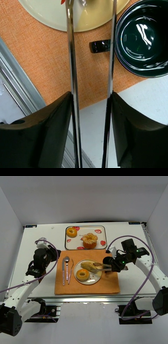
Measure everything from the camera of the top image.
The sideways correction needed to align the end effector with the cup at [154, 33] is 3.7 inches right.
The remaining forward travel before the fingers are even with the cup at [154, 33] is 4.7 inches.
